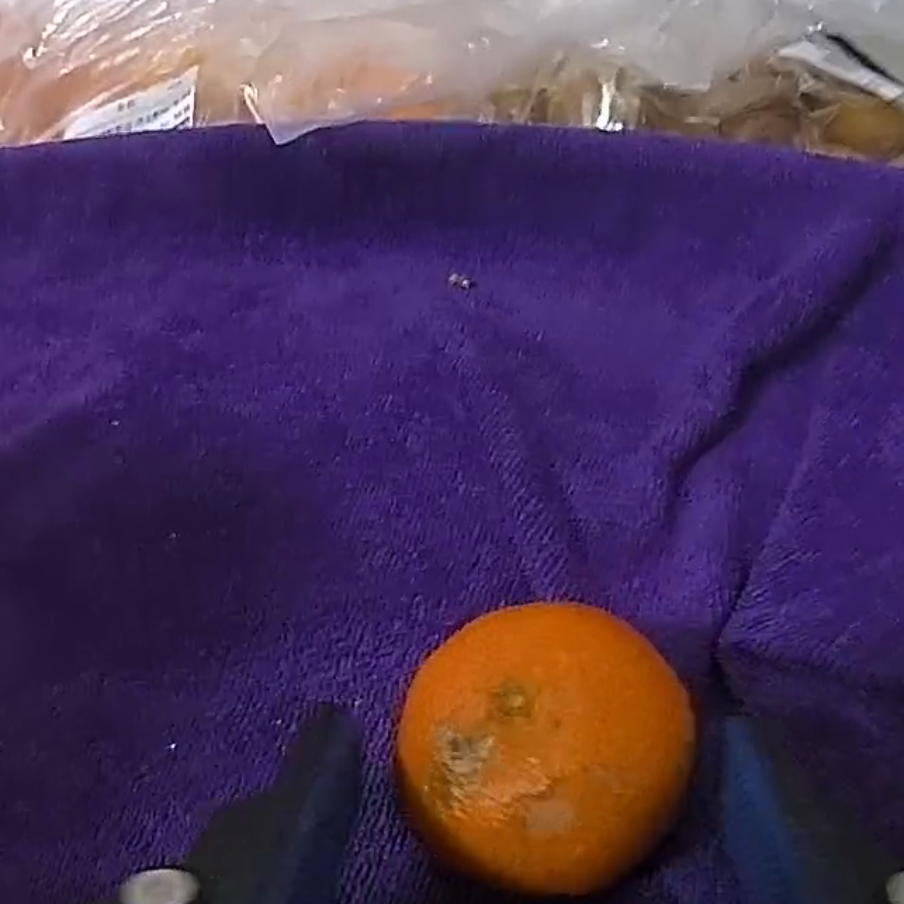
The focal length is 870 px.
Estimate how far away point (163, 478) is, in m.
0.173
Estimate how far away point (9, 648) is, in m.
0.147
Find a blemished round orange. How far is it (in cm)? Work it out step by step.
Pixel: (541, 731)
Endpoints: (397, 749), (693, 749)
Span in the image = 693 - 397 = 296 px
True span: about 3.9 cm
Depth = focal length * true span / span in the image = 870 * 3.9 / 296 = 11.5 cm
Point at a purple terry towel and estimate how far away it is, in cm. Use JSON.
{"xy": [120, 453], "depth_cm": 17.7}
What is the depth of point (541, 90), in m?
0.211
